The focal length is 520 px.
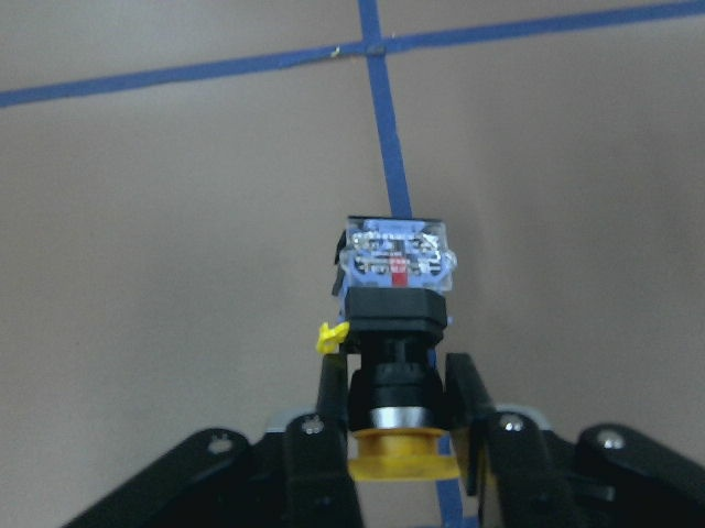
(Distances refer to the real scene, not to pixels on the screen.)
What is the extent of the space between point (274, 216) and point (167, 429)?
111mm

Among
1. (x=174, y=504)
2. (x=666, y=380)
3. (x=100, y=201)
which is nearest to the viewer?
(x=174, y=504)

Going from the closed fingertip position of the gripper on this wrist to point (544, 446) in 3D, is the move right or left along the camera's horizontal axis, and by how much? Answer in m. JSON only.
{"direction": "right", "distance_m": 0.026}

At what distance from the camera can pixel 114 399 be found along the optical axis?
239mm

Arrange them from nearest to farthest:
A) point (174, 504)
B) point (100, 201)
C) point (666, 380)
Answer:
point (174, 504), point (666, 380), point (100, 201)

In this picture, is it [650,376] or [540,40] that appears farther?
[540,40]

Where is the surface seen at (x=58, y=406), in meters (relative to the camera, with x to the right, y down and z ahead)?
(-0.140, 0.067, 0.239)

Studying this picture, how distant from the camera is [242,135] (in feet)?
0.85

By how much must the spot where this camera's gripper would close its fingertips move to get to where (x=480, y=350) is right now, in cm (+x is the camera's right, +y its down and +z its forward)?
(4.4, 0.2, 8.0)

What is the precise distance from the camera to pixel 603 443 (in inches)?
4.18

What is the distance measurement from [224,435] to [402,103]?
0.651ft

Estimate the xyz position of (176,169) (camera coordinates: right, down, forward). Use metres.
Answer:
(-0.092, -0.046, 0.258)

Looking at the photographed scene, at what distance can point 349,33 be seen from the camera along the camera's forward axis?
26.9 cm

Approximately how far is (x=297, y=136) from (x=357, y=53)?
2.15 inches

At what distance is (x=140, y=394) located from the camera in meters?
0.24

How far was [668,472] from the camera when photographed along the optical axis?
0.10 m

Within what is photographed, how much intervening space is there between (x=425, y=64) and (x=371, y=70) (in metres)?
0.03

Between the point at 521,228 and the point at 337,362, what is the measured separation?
5.42 inches

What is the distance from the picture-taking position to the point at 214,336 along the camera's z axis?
0.24m

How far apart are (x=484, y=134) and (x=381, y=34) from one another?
76mm

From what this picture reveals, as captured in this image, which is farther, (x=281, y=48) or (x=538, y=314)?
(x=281, y=48)

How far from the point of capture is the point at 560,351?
23.8 centimetres

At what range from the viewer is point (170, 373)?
0.789 feet

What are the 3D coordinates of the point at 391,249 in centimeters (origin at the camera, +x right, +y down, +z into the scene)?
(0.9, -0.4, 15.4)

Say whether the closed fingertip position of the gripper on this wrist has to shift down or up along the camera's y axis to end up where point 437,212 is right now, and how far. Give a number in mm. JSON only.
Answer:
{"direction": "up", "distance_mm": 63}

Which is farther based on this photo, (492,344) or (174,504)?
(492,344)

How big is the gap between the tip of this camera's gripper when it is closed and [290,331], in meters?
0.10
